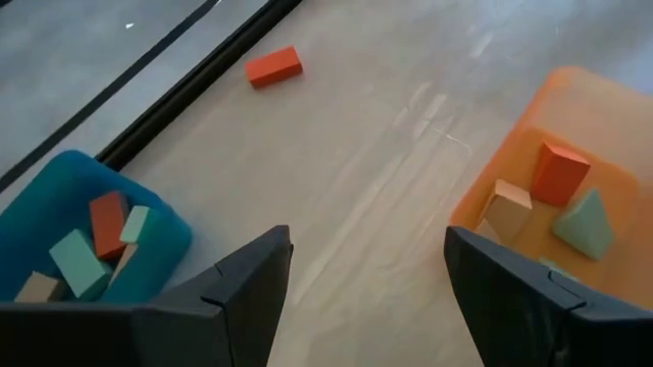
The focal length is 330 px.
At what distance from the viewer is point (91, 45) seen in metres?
1.692

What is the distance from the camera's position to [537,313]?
6.4 cm

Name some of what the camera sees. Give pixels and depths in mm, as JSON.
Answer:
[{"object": "red block", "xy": [560, 172], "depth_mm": 277}, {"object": "pale green wedge", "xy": [585, 224], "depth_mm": 250}]

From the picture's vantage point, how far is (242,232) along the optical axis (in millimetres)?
309

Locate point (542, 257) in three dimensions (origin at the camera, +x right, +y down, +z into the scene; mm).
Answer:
(176, 58, 271)

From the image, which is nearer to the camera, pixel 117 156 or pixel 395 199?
pixel 395 199

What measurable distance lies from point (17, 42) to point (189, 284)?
2.498 meters

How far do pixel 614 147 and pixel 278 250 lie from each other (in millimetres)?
334

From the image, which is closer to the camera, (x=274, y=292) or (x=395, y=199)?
(x=274, y=292)

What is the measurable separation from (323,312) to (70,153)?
258mm

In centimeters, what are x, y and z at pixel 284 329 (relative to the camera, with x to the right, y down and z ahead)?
(-3.7, 11.8, 27.2)

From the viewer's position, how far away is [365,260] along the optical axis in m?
0.288

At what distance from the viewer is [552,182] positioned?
28.2cm

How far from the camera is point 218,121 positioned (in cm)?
36.4

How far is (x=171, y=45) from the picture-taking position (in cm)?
162.0

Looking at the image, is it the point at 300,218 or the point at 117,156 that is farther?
the point at 117,156

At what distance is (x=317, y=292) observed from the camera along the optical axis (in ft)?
0.922

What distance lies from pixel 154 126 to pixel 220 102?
0.249 ft
